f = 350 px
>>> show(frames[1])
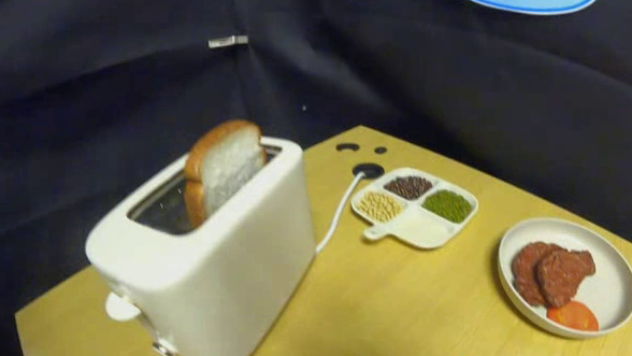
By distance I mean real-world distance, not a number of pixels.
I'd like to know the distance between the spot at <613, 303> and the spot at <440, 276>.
23.2cm
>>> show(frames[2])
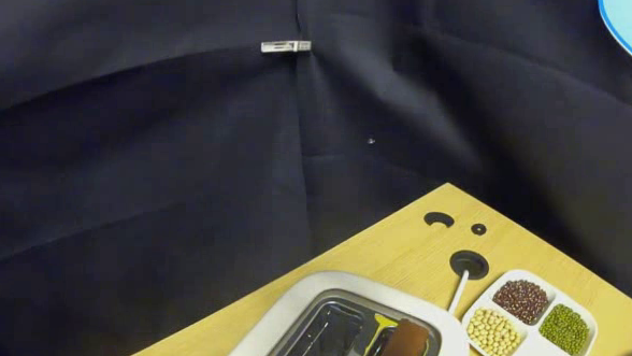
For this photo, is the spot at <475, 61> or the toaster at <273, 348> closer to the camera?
the toaster at <273, 348>
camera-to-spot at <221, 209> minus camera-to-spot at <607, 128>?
40.7cm
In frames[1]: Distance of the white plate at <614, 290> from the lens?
30.1cm
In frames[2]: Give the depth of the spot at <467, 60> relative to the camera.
50.9cm
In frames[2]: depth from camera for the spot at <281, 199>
85.2cm
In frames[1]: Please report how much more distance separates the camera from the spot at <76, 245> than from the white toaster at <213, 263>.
50.8cm
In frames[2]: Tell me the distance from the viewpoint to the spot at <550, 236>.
48.5cm
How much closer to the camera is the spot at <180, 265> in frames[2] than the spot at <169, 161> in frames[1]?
14.1cm
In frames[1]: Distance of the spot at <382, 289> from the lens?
36.2cm
